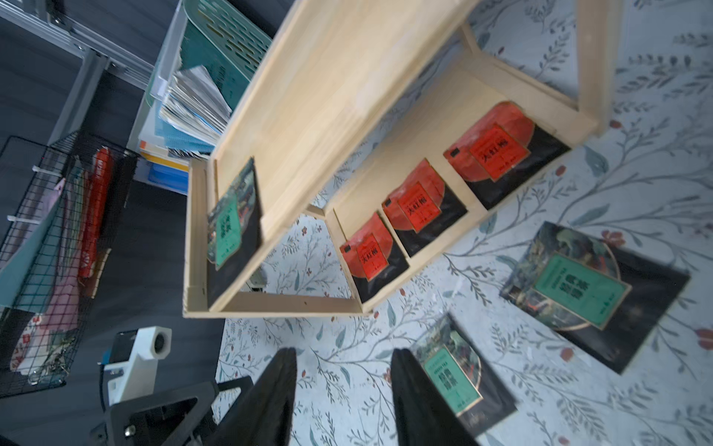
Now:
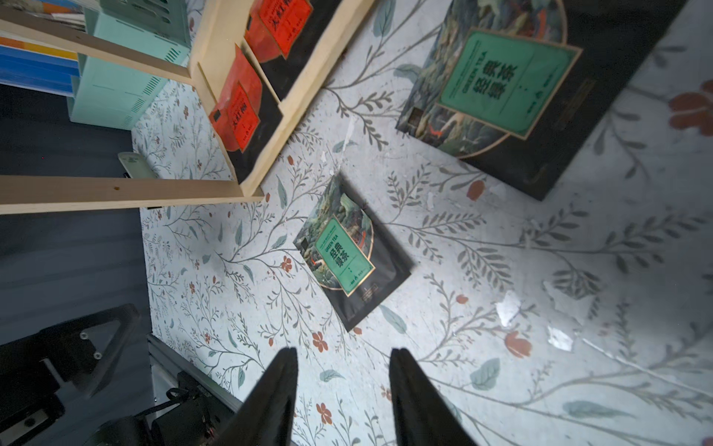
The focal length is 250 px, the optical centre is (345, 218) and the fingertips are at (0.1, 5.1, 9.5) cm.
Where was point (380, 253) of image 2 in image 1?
[487, 386]
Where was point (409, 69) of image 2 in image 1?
[508, 259]
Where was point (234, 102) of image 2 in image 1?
[366, 245]
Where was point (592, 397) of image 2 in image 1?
out of view
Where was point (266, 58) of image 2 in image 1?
[400, 227]
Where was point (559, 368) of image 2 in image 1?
out of view
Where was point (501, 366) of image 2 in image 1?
out of view
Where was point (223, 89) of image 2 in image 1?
[356, 233]
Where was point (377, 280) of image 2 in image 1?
[484, 409]
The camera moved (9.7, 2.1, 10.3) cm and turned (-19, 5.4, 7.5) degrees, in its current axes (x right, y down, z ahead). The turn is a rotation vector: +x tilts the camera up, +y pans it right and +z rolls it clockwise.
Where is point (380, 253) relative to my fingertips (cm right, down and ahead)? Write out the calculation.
Match in image 1: (487, 386)
Lens distortion: small
Corrected for the turn = (487, 386) rotated by (19, -5.4, -7.5) degrees = (454, 266)
Parallax in x = 454 - 380 = 74 px
Pixels from centre = 454 - 345 = 109 px
Depth = (focal length * move right - pixels from centre * move ahead) / parallax = (250 * 9.7 - 109 * 10.3) / 74 = (2425 - 1122.7) / 74 = 1302.3 / 74 = 17.6 cm
Right of the camera ~ 2.4 cm
Down from the camera ~ 2.3 cm
From the fingertips = (right, down, depth) - fingertips = (2.4, 2.3, 17.6) - (0.1, 5.1, 9.5) = (2.3, -2.8, 8.1) cm
Between the fingers? no
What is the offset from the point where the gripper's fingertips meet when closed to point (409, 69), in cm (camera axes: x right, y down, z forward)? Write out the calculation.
Match in image 1: (508, 259)
Lens distortion: small, but non-square pixels can throw off triangulation
Estimated depth ~ 15.8 cm
Right of the camera ~ 4.0 cm
Down from the camera ~ -8.8 cm
From the fingertips = (right, down, depth) - fingertips = (4.0, -8.8, 15.8) - (0.1, 5.1, 9.5) = (3.9, -13.9, 6.3) cm
Between the fingers? no
